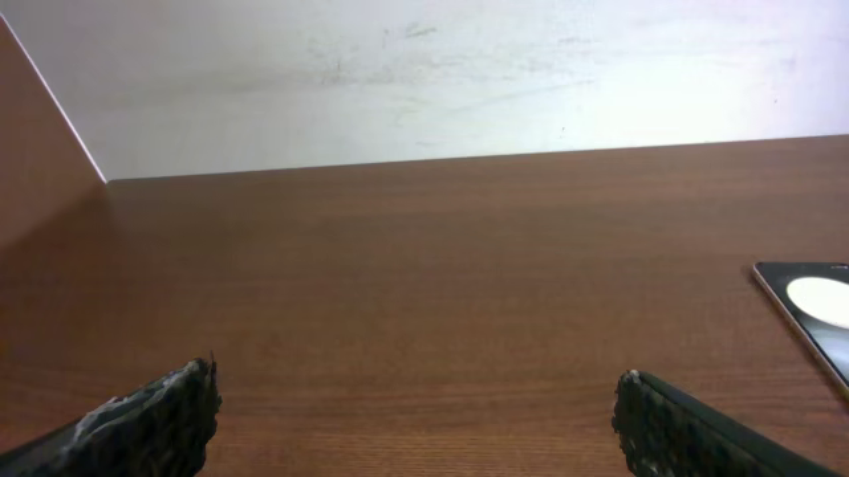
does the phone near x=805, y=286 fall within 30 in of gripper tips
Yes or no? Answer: yes
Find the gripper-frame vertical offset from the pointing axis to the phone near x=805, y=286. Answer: 4.3 in down
